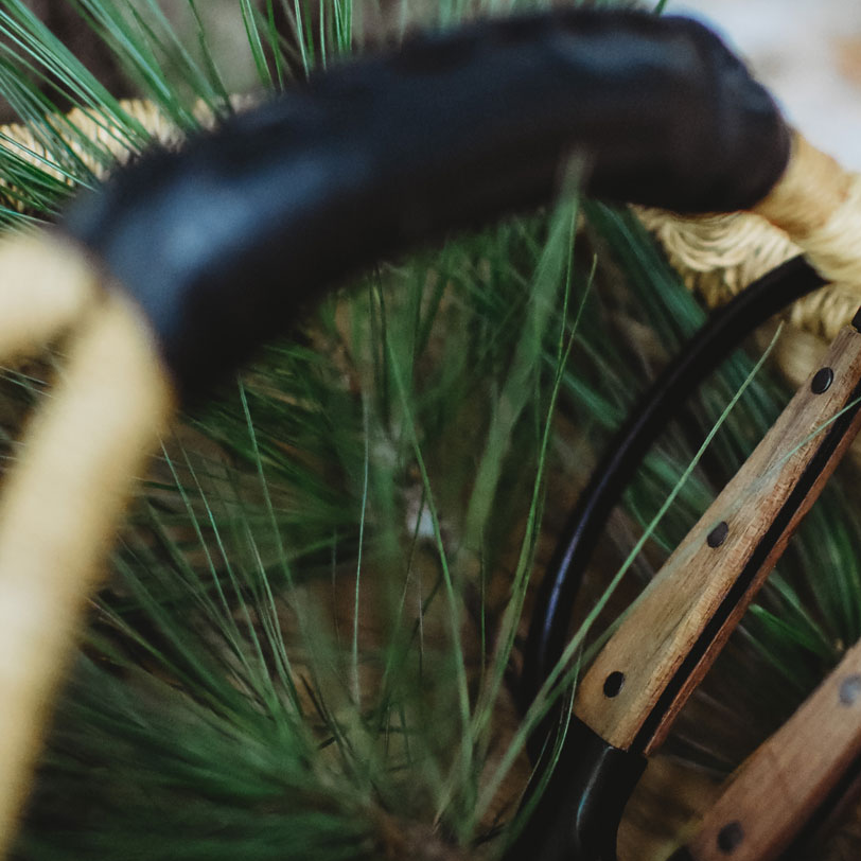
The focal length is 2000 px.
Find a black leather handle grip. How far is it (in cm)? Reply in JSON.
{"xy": [422, 164], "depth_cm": 34.9}
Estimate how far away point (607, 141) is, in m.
0.375
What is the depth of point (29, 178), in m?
0.513
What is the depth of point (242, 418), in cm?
51.3
